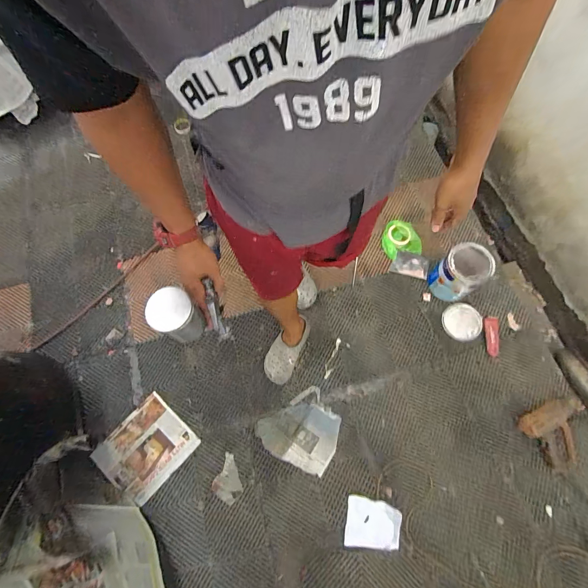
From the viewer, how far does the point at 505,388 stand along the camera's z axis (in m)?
1.265

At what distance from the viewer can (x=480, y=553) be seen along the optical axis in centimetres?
107.9

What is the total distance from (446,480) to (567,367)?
648 millimetres

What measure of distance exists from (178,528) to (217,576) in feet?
0.648

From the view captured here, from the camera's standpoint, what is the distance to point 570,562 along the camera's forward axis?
1084 mm

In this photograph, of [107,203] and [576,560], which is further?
[107,203]

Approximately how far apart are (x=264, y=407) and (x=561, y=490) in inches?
42.95

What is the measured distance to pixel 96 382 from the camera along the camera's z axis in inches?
48.83

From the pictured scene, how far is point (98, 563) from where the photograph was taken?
71.2 centimetres

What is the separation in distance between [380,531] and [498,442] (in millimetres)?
545

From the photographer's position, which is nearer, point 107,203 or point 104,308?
point 104,308

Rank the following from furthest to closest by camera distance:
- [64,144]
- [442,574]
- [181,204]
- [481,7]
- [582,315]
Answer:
[64,144] → [582,315] → [442,574] → [181,204] → [481,7]

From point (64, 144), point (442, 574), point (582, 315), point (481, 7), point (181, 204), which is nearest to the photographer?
point (481, 7)

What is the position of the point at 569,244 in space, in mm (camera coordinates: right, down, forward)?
(1041, -184, 1273)

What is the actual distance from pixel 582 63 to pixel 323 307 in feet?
3.809

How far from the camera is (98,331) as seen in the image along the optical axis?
1.316 m

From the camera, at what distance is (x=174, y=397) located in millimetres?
1222

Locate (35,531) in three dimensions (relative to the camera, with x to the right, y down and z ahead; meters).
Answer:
(-0.541, 0.497, 0.619)

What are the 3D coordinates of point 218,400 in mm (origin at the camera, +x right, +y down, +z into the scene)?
(-300, 423, 1227)

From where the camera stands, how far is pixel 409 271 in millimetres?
1429

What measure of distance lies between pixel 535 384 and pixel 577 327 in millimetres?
344

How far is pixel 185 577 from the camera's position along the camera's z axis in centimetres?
99.9

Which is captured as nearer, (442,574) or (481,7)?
(481,7)
